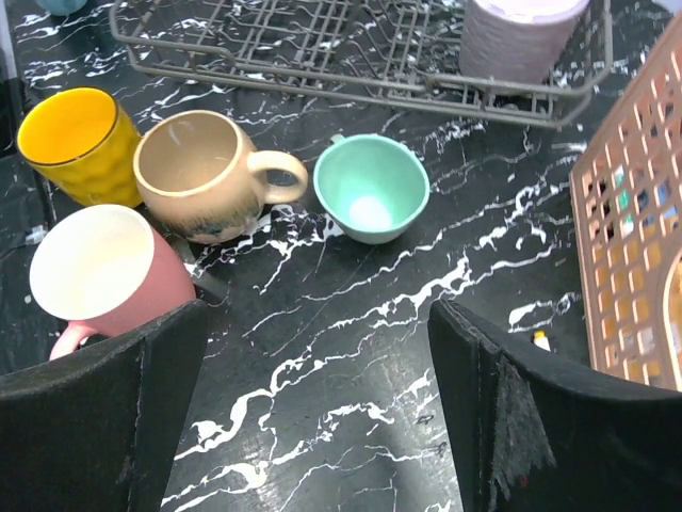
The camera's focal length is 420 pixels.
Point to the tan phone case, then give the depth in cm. I'd need a view that shows the tan phone case, and this one doesn't.
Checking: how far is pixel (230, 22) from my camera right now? 51.7 cm
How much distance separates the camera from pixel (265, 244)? 38.2 cm
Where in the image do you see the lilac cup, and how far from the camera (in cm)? (517, 37), 35.8 cm
